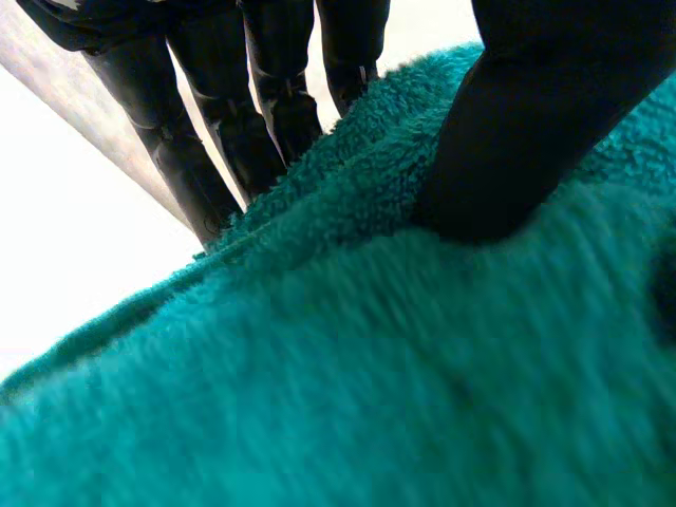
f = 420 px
[request] farther from camera: the spot at (x=139, y=180) or the spot at (x=33, y=303)?
[reply] the spot at (x=139, y=180)
[request] What's the depth to the spot at (x=78, y=179) in centimeters?
[reply] ~45.2 centimetres
[request] What's the camera depth reading for the spot at (x=104, y=251) in centimeters?
[reply] ~45.3 centimetres
[request] The spot at (x=53, y=299) — depth in centimeters?
[reply] ~43.1 centimetres
